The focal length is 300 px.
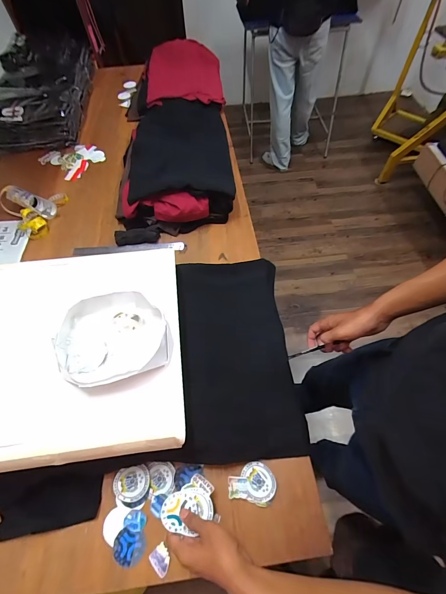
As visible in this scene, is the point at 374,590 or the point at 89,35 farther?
the point at 89,35

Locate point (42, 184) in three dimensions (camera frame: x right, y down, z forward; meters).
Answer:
(-0.640, -0.398, 1.053)

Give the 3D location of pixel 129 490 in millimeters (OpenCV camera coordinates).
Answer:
(-177, 367, 563)

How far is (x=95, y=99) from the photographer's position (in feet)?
4.272

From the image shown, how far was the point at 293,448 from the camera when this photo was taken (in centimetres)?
60.2

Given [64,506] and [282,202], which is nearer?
[64,506]

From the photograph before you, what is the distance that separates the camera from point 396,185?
7.395ft

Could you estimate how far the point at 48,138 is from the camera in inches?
43.09

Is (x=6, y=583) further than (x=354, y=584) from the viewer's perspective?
Yes

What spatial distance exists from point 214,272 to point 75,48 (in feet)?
4.336

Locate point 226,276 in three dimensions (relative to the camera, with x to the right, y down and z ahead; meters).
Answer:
(0.008, -0.054, 0.778)

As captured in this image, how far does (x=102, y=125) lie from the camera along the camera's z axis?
1181 millimetres

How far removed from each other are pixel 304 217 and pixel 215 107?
1.044m

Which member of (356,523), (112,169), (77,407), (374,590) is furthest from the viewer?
(112,169)

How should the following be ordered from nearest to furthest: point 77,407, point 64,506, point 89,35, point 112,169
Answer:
point 77,407 < point 64,506 < point 112,169 < point 89,35

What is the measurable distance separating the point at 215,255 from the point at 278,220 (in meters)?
1.283

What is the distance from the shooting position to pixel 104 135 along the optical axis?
45.27 inches

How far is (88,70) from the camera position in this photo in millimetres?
1312

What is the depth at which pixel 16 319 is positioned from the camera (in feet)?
1.859

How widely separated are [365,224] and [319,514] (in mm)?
1905

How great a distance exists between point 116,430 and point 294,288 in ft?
4.638

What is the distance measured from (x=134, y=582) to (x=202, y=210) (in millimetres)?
830

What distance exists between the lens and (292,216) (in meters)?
2.049
